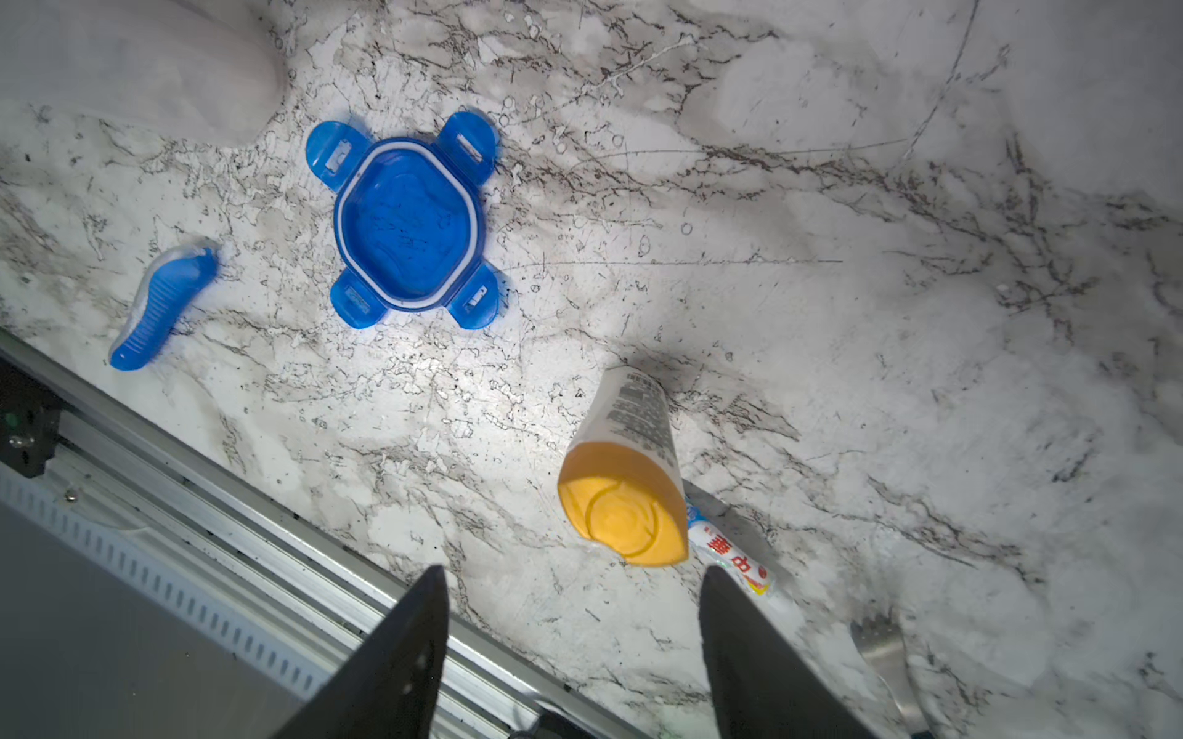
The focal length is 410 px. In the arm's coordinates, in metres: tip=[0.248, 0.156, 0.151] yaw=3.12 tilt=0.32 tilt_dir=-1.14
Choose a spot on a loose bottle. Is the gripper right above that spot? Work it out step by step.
Loose bottle: pixel (624, 487)
Going straight down, the gripper lands at: (591, 533)
Error right in the image ≈ 0.010 m
Error up in the image ≈ 0.013 m
Image right, in the arm's axes = (cos(yaw), sin(yaw)) = (cos(3.12), sin(3.12)) = (-1.000, 0.022)
Image up, in the arm's axes = (-sin(yaw), cos(yaw)) = (-0.022, -1.000)
Move = error right * image right + error up * image up = 0.010 * (-1.000, 0.022) + 0.013 * (-0.022, -1.000) = (-0.010, -0.013) m
Target = tip + move = (0.248, 0.156) + (-0.010, -0.013) = (0.238, 0.143) m
Length of the move = sqrt((-0.010)^2 + (-0.013)^2) = 0.016 m
Lined up (within 0.02 m)? 0.016 < 0.02, so yes
